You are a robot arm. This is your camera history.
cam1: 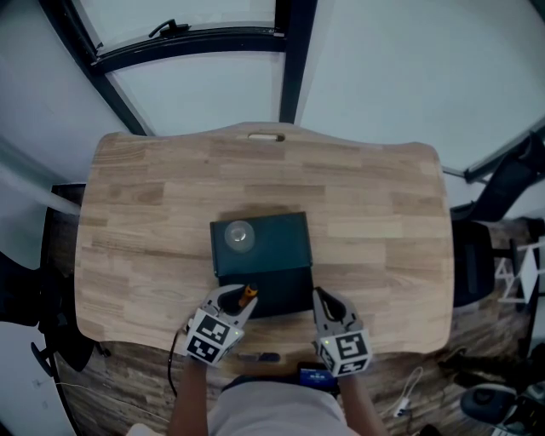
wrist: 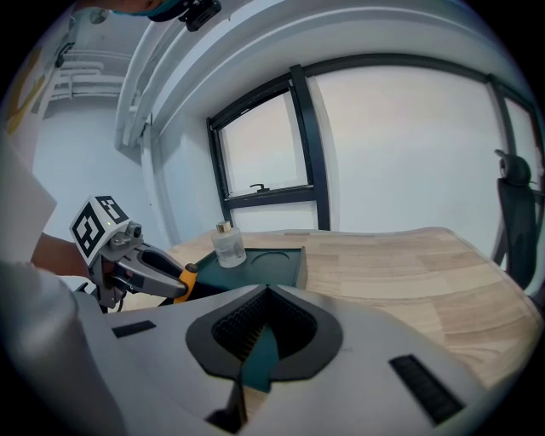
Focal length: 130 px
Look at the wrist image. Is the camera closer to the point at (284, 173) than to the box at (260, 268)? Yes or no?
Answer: no
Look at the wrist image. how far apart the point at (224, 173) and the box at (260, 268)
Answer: 1064 millimeters
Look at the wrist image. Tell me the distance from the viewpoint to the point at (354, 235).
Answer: 436 millimeters
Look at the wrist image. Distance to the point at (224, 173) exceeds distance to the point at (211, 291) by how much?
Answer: 879 millimeters
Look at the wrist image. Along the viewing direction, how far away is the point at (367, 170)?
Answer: 625 millimeters
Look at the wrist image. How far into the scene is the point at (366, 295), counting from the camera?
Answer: 193 millimeters
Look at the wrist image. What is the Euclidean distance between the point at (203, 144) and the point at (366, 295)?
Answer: 1350 millimeters
